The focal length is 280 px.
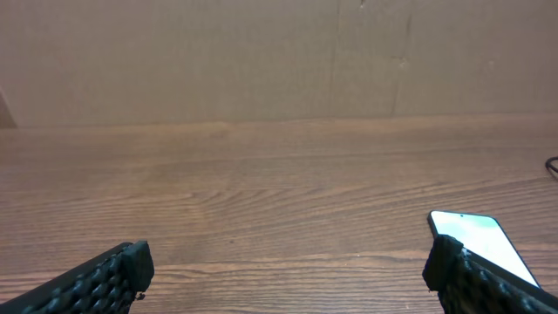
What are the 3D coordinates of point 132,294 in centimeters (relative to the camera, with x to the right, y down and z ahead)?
(-4.6, 4.3, 8.8)

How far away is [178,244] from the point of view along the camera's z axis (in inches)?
12.51

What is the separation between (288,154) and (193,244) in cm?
22.9

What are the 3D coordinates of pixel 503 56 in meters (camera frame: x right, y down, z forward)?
(0.472, -0.214, 0.591)

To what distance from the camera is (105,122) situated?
60.6 centimetres

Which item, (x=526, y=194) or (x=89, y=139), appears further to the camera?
(x=89, y=139)

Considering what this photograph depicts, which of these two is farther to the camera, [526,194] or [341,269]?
[526,194]

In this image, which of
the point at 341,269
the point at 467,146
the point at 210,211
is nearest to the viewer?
the point at 341,269

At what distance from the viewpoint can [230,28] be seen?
0.54m

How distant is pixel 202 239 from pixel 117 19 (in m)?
0.45

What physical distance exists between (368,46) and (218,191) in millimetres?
413

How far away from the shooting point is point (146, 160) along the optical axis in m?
0.47

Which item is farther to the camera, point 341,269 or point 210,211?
point 210,211

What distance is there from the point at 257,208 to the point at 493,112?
0.62 metres

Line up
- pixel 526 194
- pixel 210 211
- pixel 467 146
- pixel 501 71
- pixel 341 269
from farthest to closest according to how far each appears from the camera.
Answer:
pixel 501 71
pixel 467 146
pixel 526 194
pixel 210 211
pixel 341 269

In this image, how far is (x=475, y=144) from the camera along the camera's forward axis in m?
0.52

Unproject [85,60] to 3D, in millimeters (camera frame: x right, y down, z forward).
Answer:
(-379, -189, 546)

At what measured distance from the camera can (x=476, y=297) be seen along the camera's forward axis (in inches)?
2.82

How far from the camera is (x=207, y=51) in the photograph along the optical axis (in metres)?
0.55

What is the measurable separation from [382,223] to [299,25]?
0.40 metres

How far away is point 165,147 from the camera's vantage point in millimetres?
515

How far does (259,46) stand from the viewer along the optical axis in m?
0.56

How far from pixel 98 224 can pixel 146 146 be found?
20.1 cm
